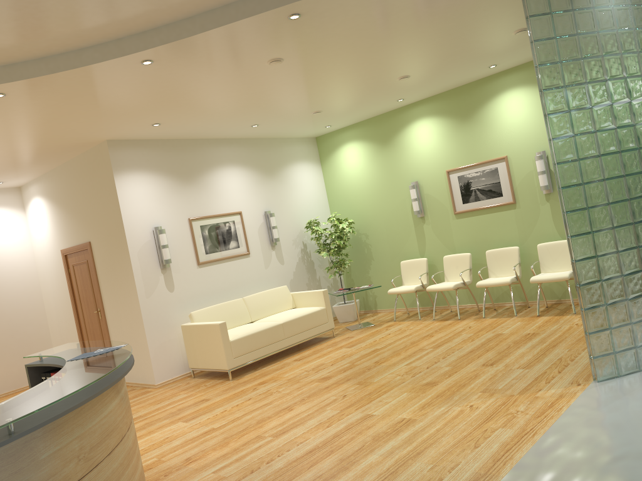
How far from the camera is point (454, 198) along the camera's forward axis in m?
8.60

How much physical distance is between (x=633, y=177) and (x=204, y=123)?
5.14 meters

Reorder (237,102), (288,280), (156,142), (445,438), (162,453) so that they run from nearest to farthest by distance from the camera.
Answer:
(445,438)
(162,453)
(237,102)
(156,142)
(288,280)

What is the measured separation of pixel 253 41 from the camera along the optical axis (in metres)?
4.78

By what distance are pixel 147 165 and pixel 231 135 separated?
4.90ft

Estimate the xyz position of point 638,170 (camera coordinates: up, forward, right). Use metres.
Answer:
(0.59, 4.61, 2.63)

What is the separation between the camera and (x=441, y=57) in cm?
650

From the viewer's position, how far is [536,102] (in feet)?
24.9

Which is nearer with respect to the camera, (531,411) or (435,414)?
(531,411)

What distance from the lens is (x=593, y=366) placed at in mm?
4528

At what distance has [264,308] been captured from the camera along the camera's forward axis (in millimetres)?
8356

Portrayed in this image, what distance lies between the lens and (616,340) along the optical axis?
4517 mm

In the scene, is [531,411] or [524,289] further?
[524,289]

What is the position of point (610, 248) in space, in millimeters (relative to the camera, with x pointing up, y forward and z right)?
(-69, 4526, 2360)

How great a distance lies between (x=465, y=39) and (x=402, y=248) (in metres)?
4.11

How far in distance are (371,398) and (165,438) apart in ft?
6.47

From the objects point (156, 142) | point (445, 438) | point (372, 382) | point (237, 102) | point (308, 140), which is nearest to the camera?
point (445, 438)

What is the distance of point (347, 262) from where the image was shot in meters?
9.52

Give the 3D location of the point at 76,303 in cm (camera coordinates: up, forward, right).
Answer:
(-98, 867, -381)

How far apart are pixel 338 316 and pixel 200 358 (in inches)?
115

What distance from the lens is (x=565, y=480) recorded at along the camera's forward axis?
3120 mm

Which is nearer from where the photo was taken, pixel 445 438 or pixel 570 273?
pixel 445 438

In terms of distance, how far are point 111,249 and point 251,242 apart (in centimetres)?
216
